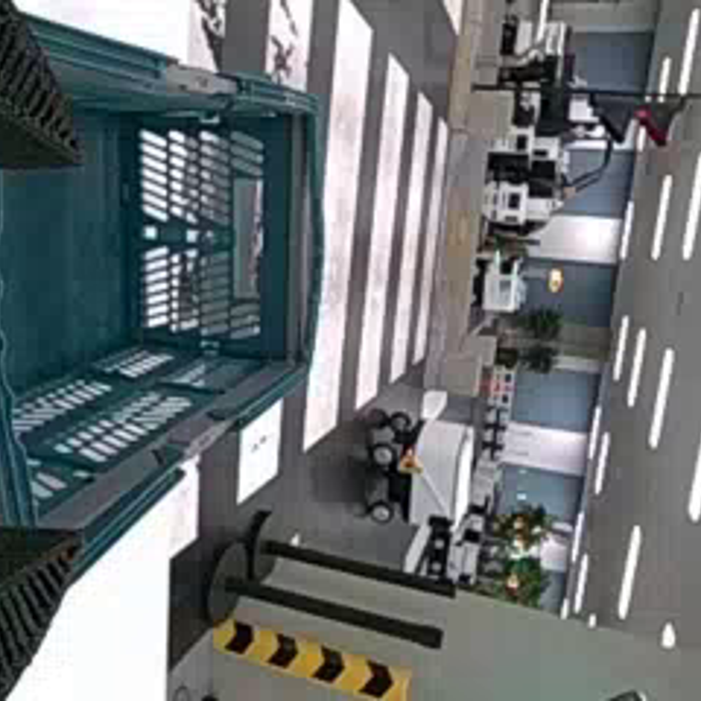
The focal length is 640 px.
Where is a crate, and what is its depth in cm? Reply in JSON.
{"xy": [138, 261], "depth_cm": 49.8}
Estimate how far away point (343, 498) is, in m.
4.177
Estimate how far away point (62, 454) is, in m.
0.324
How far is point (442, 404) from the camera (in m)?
7.942
